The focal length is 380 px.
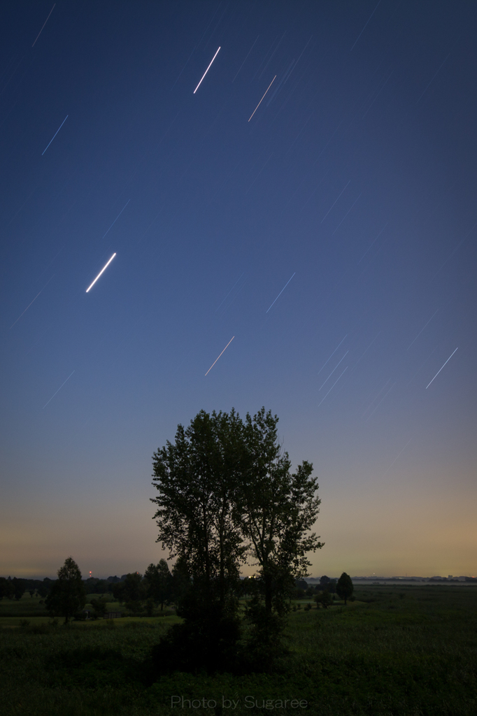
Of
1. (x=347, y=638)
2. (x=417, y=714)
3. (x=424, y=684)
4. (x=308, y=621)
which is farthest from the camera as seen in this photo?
(x=308, y=621)

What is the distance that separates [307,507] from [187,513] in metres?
8.26

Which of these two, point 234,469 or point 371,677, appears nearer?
point 371,677

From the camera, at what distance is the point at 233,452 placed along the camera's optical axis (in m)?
26.1

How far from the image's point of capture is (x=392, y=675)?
64.5ft

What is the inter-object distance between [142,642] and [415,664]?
20.2 m

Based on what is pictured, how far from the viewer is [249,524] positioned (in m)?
25.4

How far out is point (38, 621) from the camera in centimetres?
5275

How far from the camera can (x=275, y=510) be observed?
81.5 ft

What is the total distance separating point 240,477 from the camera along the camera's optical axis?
26.3 metres

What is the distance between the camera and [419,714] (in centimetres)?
1559

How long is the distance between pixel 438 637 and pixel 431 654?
10612 millimetres

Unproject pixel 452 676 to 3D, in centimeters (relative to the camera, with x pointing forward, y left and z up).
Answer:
(1945, -1106, -1649)

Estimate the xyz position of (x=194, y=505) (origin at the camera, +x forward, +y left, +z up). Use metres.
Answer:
(26.22, 3.10, -10.27)

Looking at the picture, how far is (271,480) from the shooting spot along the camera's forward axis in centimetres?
2600

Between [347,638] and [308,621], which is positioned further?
[308,621]

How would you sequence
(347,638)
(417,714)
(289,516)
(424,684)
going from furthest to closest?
(347,638)
(289,516)
(424,684)
(417,714)

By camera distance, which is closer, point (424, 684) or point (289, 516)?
point (424, 684)

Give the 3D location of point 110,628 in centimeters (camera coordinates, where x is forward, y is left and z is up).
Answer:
(4166, 1415, -3005)

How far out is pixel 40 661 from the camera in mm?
24375

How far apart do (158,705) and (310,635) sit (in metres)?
24.5

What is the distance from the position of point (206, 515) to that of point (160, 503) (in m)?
3.42

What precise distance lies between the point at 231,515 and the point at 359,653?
1163cm
